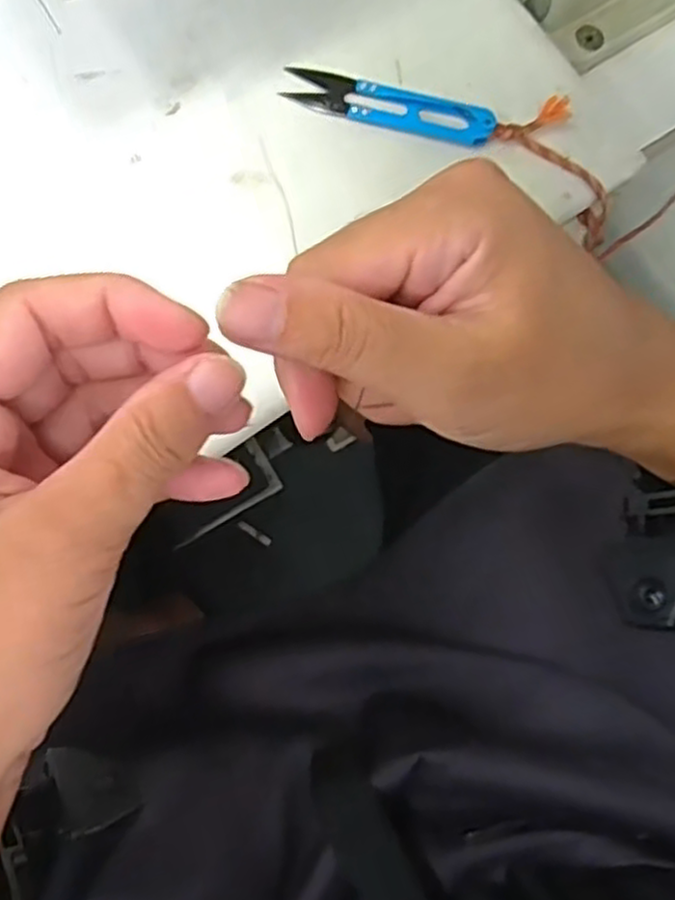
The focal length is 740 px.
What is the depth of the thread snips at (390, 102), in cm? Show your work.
Edges: (286, 72), (496, 121)
True size: about 10.5 cm
Apparent size = sqrt((496 - 286)^2 + (121 - 72)^2) = 216 px
Distance = focal length * true size / apparent size = 740 * 10.5 / 216 = 36.0 cm
